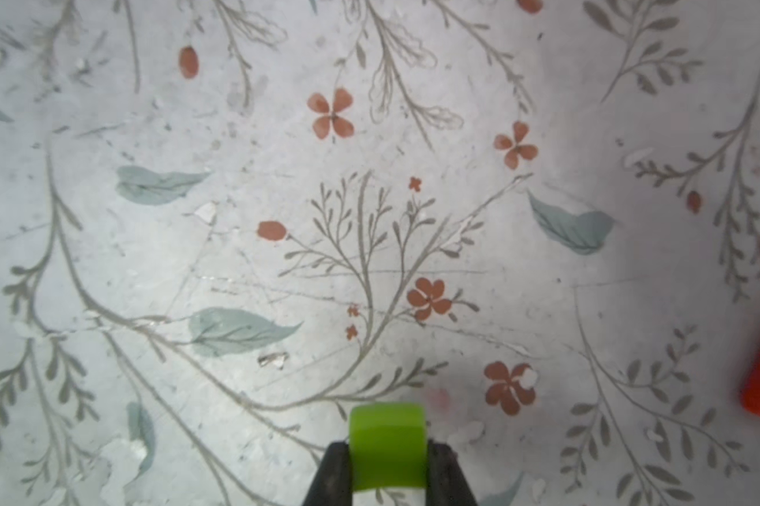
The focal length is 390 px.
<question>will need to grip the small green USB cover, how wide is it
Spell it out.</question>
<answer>eighteen millimetres</answer>
